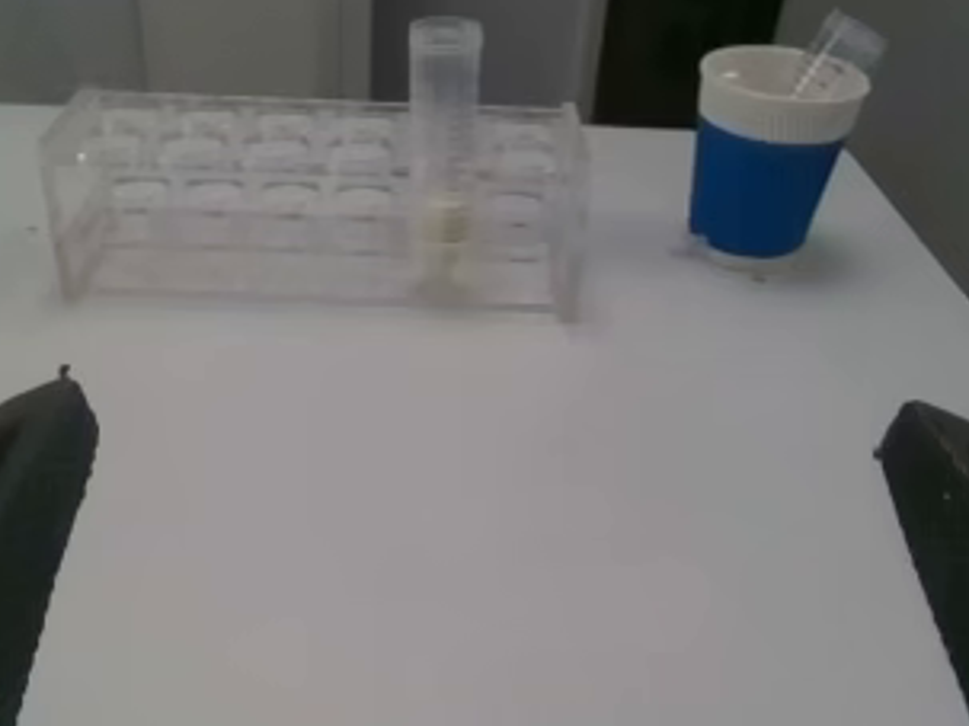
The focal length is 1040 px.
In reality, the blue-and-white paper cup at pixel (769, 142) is 6.3 centimeters wide.
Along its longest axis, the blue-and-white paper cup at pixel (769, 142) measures 10.1 centimeters.
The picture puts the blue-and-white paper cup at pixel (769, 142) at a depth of 47.6 centimeters.
